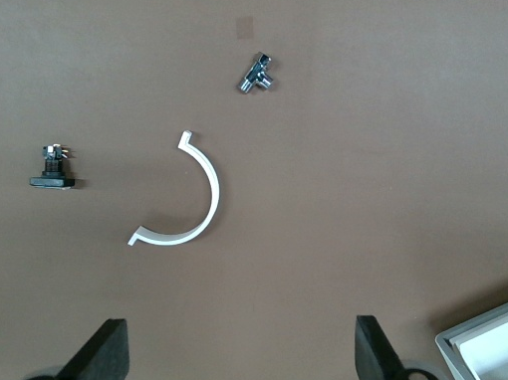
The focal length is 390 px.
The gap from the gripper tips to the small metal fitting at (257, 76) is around 0.424 m.
